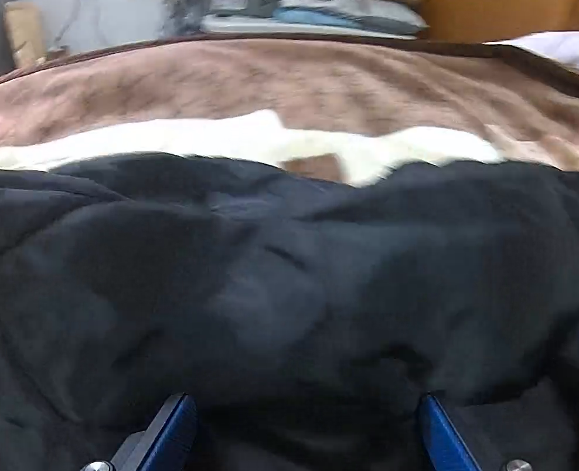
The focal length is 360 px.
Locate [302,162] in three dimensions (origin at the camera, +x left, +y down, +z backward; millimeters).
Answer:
(-12, -75, -362)

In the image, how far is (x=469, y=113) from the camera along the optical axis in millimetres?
459

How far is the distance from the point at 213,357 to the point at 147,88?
0.420 metres

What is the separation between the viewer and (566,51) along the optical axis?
0.553 metres

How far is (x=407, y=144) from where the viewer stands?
0.393 meters

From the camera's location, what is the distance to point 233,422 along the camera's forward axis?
0.362 ft

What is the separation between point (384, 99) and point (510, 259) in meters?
0.381

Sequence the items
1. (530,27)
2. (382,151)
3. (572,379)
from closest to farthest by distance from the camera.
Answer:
(572,379) → (382,151) → (530,27)

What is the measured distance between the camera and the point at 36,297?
11.8 centimetres

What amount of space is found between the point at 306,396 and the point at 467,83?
0.640m

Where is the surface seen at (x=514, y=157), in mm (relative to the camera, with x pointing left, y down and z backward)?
(-309, -123, -429)

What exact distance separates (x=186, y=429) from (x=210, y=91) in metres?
0.424

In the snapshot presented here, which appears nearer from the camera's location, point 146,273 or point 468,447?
point 468,447

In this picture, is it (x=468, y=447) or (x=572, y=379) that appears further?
(x=572, y=379)

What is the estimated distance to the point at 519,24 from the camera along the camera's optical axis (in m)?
0.675

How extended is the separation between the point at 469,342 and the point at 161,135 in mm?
361

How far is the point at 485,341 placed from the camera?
113 millimetres

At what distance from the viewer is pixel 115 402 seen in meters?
0.110

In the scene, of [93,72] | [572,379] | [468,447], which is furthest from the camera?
[93,72]

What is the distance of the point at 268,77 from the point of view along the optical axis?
1.548 ft

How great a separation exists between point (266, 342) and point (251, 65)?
0.476m

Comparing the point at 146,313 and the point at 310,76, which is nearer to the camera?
the point at 146,313

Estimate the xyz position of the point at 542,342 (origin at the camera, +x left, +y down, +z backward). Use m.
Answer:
(-0.099, 0.038, -0.111)
